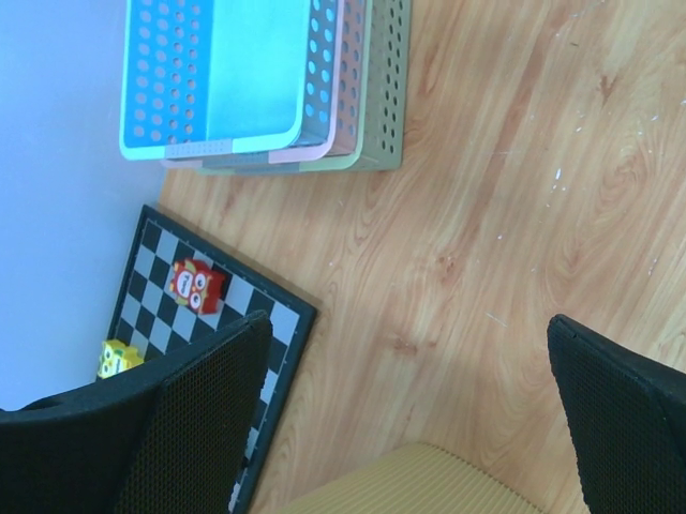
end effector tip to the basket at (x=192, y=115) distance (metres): 0.41
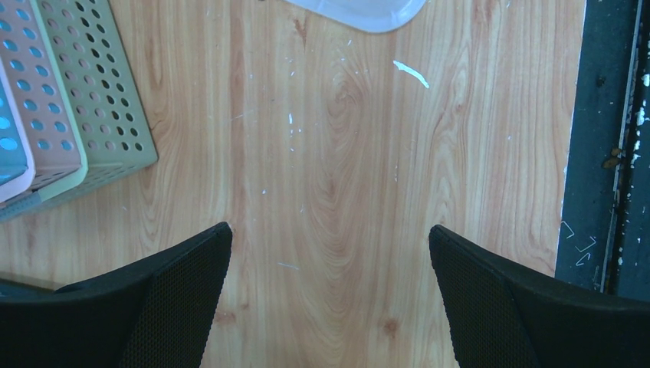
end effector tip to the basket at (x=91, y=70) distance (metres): 0.28
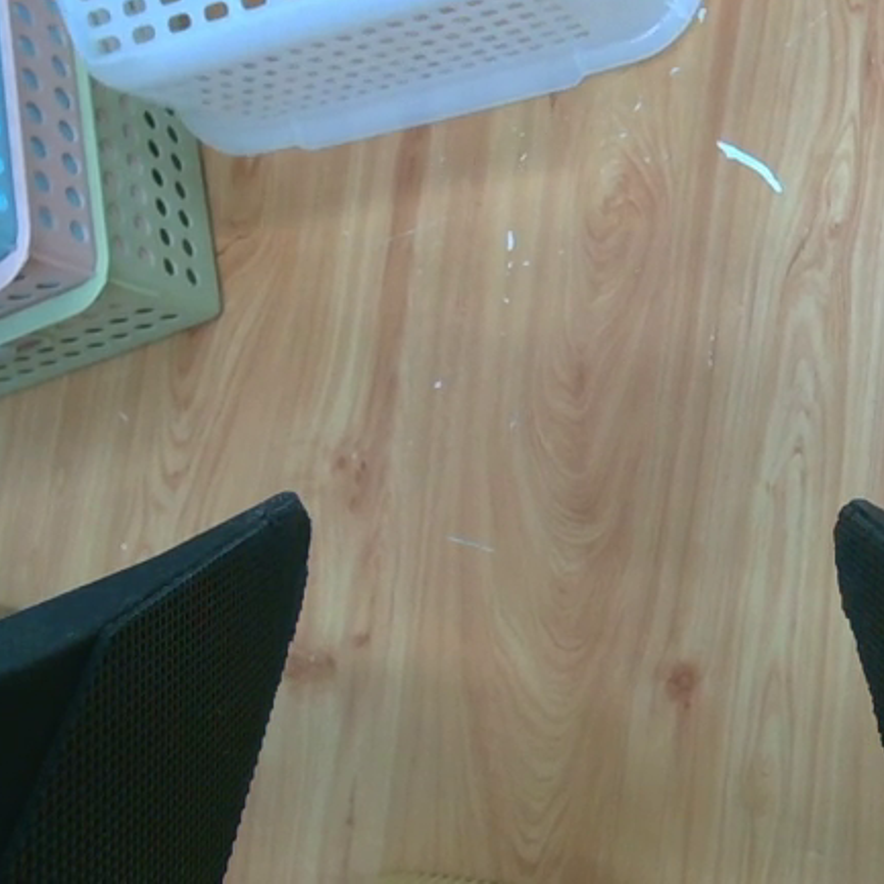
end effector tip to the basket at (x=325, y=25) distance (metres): 0.24
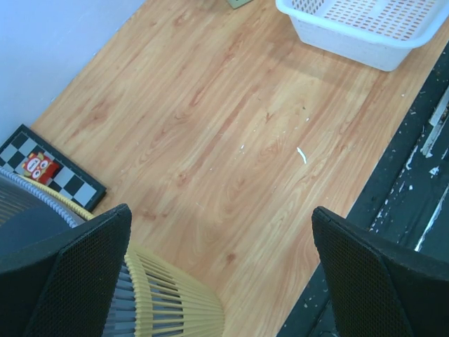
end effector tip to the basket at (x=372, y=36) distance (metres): 0.44
